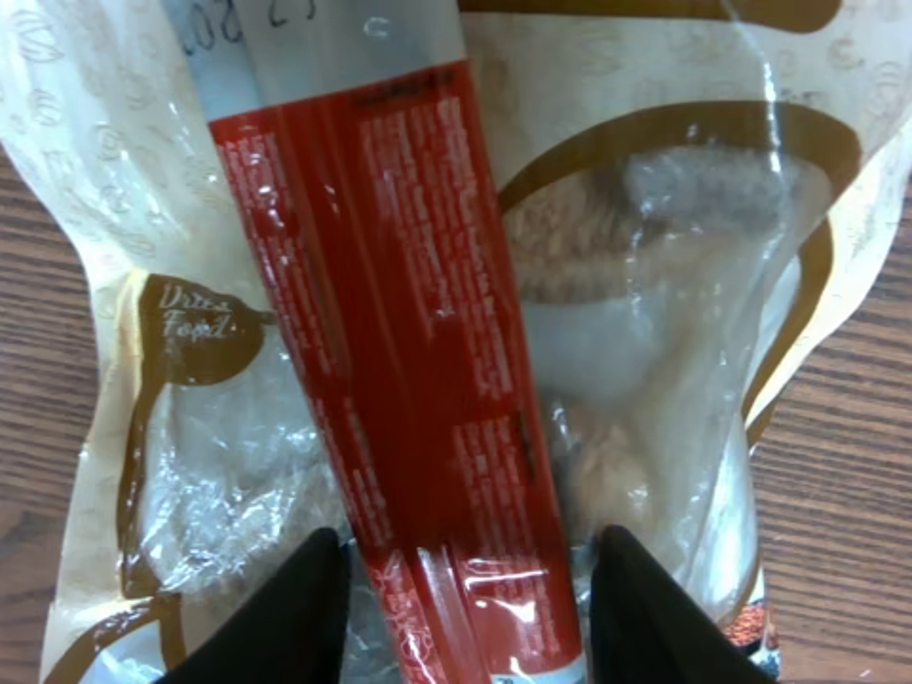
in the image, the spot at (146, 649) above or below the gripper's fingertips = below
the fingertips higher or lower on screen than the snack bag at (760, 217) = lower
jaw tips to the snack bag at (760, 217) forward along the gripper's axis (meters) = 0.025
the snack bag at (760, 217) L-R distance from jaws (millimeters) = right 48
